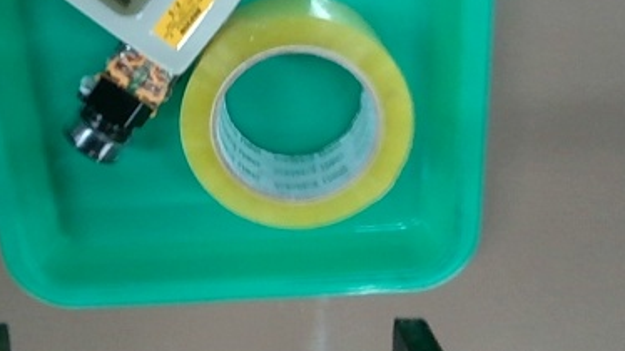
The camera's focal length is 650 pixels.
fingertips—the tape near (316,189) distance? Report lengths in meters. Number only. 0.174
